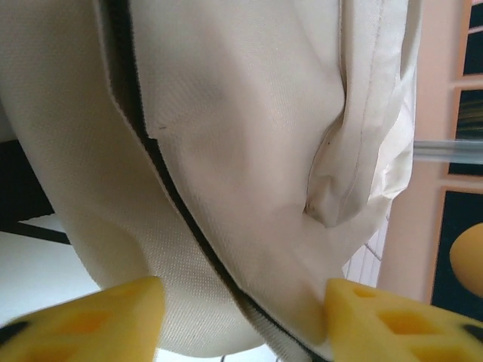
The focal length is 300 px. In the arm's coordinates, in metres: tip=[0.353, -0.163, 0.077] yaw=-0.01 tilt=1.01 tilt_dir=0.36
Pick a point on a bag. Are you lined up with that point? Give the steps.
Bag: at (197, 175)
Where the gripper would land if lowered straight down: (244, 291)
Error right in the picture ~ -0.008 m
Error up in the picture ~ 0.037 m
Picture right, in the arm's axes = (cos(yaw), sin(yaw)) = (cos(-0.01), sin(-0.01)) = (1.000, -0.010)
Picture up, in the arm's axes = (-sin(yaw), cos(yaw)) = (0.010, 1.000)
Move = error right * picture right + error up * picture up = -0.008 * (1.000, -0.010) + 0.037 * (0.010, 1.000) = (-0.008, 0.037) m
New position = tip + move = (0.353, -0.163) + (-0.008, 0.037) = (0.345, -0.126) m
Length of the move = sqrt((-0.008)**2 + 0.037**2) = 0.038 m
Lined up (within 0.02 m)? 0.038 >= 0.02, so no
